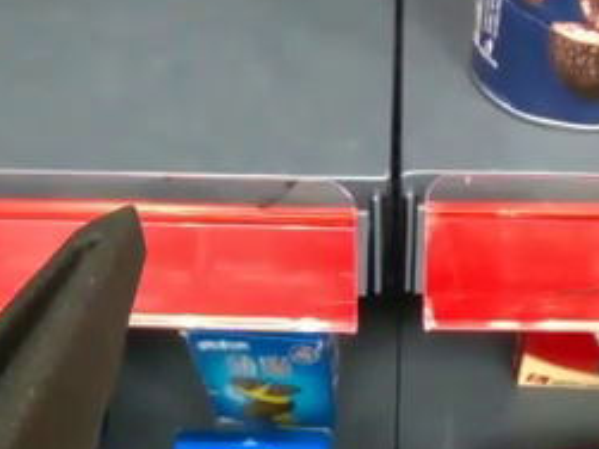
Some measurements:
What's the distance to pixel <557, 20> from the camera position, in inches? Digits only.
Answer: 8.4
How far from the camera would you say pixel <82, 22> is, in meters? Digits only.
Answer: 0.297
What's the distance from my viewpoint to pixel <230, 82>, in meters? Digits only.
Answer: 0.268
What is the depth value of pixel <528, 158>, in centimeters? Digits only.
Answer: 23.0
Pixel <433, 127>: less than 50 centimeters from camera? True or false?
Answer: true
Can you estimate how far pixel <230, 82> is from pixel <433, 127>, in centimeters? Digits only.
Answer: 7.1
